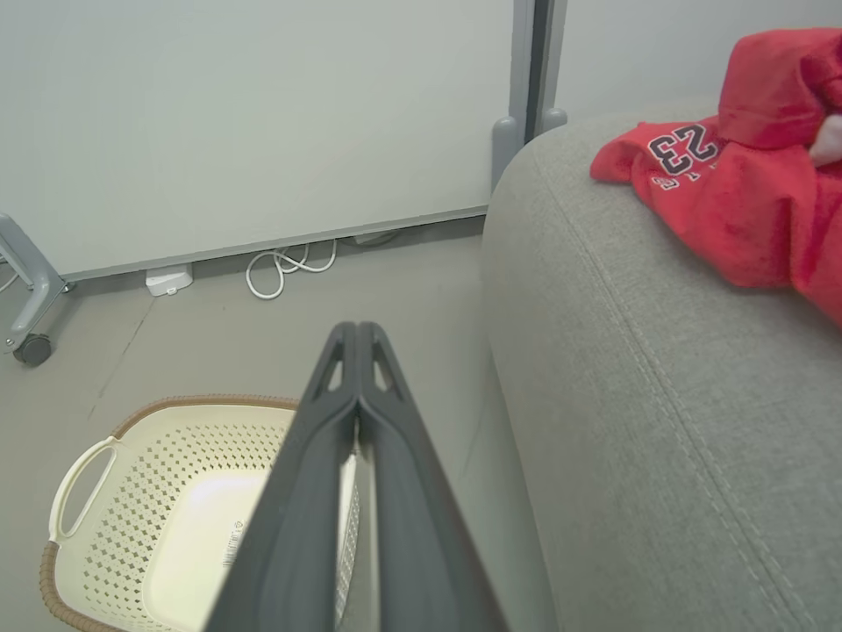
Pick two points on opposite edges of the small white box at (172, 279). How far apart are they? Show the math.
Physical size ≈ 9.6 cm
Edges: (146, 284), (191, 276)
Size in pixels = sqrt((191 - 146)^2 + (284 - 276)^2) = 46 px
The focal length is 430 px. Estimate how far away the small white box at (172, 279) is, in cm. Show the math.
Distance from the camera = focal length * physical size / size in pixels = 430 * 9.6 / 46 = 89.7 cm
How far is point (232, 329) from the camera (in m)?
0.802
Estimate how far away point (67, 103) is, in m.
0.661
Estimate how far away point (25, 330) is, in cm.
80.7
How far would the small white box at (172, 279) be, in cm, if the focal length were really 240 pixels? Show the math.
Distance from the camera = focal length * physical size / size in pixels = 240 * 9.6 / 46 = 50.1 cm
